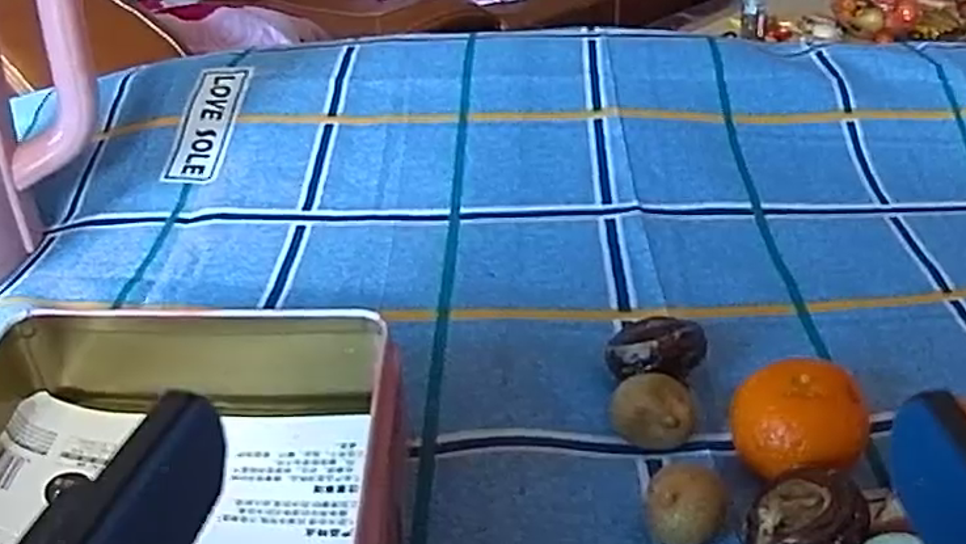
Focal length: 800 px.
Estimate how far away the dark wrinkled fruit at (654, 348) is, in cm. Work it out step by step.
Actual span ≈ 3.7 cm
Edges: (606, 348), (707, 348)
Span in the image = 707 − 606 = 101 px
Distance from the camera = focal length × actual span ÷ span in the image = 800 × 3.7 ÷ 101 = 29.3 cm
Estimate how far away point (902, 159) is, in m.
0.449
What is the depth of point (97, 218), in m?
0.402
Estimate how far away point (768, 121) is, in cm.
46.6
